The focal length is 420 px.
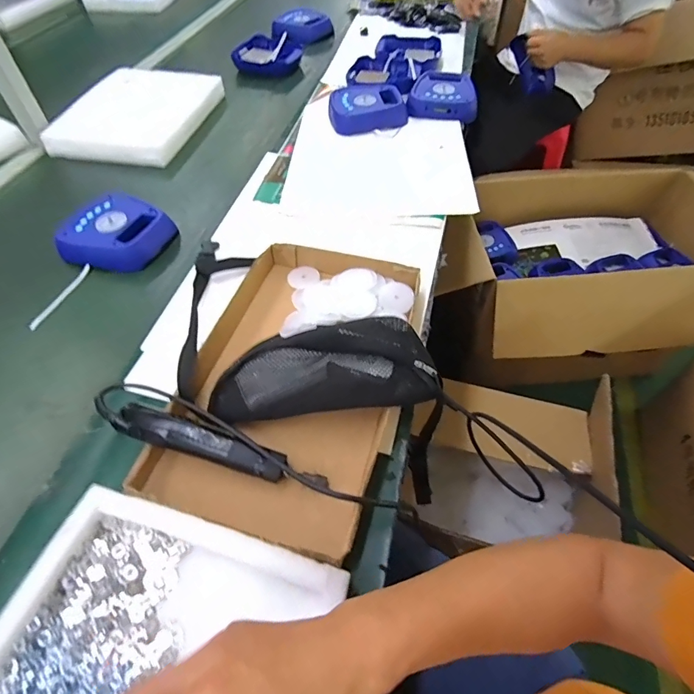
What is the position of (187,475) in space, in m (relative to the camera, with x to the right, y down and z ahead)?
(-0.183, 0.148, 0.485)

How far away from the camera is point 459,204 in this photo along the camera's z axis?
30.17 inches

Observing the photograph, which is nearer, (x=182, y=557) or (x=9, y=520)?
(x=182, y=557)

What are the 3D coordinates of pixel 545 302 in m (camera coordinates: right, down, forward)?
(0.482, -0.108, 1.025)

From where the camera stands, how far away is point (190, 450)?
0.482m

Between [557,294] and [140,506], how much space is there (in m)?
0.969

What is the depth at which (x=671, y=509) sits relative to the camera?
1019 mm

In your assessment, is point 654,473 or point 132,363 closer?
point 132,363

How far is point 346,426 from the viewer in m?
0.518

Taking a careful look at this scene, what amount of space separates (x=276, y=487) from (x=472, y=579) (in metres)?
0.227

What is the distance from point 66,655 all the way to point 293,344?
0.353 metres

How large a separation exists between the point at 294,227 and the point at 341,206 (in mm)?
107

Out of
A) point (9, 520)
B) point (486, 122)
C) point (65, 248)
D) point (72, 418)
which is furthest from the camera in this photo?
point (486, 122)

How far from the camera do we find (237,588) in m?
0.407

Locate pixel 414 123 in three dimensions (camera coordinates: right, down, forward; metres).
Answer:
(0.152, -0.499, 0.945)

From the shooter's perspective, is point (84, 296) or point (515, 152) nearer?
point (84, 296)

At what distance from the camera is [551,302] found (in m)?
1.024

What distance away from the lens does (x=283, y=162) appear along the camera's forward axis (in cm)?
87.1

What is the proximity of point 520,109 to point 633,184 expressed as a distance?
441 mm

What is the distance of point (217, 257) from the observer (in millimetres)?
707

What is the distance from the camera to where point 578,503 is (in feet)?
3.136

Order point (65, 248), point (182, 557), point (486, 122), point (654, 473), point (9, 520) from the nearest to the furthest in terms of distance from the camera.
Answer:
1. point (182, 557)
2. point (9, 520)
3. point (65, 248)
4. point (654, 473)
5. point (486, 122)

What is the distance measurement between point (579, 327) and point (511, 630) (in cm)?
85.7
